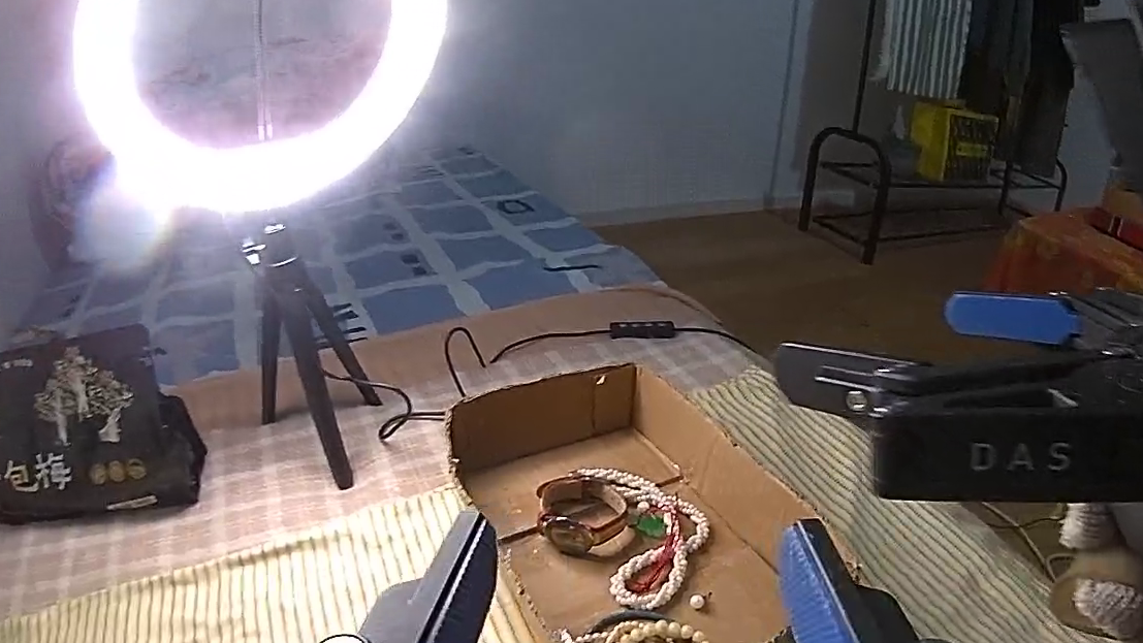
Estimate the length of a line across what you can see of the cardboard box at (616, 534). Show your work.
Real size ≈ 17.8 cm
Opposite edges: (514, 586), (756, 464)
Size in the image = √((756 - 514)² + (586 - 464)²) = 271 px
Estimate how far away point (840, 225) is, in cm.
217.3
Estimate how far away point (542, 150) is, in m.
1.815
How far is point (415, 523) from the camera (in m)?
0.424
